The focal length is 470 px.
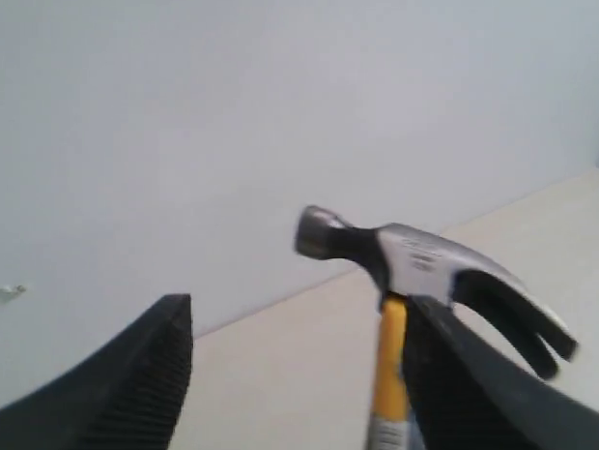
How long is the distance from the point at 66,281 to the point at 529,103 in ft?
1.981

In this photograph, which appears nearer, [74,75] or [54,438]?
[54,438]

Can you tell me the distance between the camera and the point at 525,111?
0.653 metres

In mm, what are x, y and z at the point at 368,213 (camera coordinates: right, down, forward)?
(83, -14, 573)

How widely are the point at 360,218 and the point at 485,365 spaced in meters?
0.486

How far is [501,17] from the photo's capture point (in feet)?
1.767

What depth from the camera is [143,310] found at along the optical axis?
0.457m

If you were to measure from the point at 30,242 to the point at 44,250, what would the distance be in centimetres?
1.3

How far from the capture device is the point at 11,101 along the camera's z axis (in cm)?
31.4

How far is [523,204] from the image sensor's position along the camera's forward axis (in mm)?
742

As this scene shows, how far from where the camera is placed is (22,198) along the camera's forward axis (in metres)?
0.349

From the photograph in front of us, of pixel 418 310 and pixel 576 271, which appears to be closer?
pixel 418 310

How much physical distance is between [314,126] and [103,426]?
0.416 m

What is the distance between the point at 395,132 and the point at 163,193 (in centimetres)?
26.8

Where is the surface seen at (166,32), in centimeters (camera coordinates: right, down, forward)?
(-9.8, -14.2, 34.6)

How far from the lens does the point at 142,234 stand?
417 mm

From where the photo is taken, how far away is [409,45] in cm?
48.1

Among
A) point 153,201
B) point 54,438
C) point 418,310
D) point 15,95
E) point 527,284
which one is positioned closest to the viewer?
point 54,438

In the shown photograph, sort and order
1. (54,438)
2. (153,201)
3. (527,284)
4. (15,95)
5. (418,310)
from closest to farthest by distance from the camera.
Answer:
(54,438)
(418,310)
(15,95)
(153,201)
(527,284)

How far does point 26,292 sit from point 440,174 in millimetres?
477

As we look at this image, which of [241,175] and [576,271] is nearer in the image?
[241,175]

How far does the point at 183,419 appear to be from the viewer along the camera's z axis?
1.374 feet

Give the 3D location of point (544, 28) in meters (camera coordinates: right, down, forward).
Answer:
(0.305, -0.245, 0.590)
